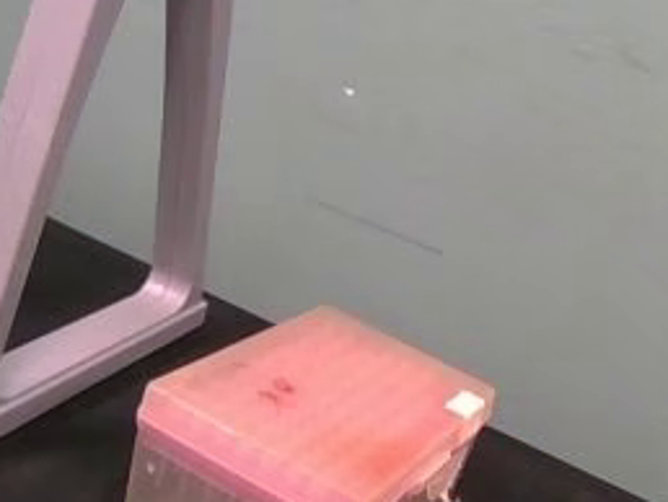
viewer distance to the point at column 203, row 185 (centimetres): 45.0
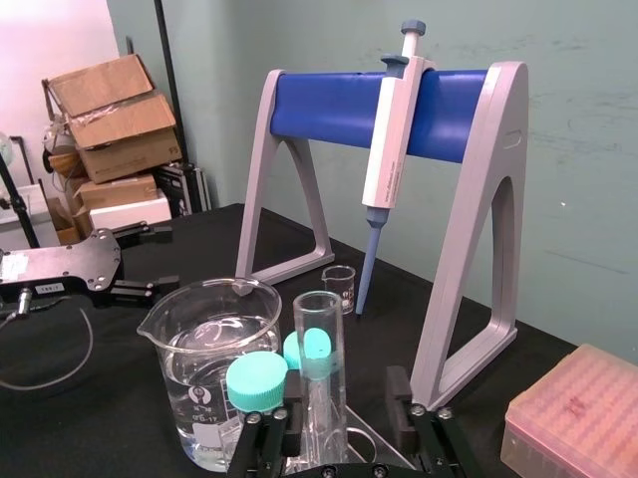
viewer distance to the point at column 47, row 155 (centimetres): 207.0
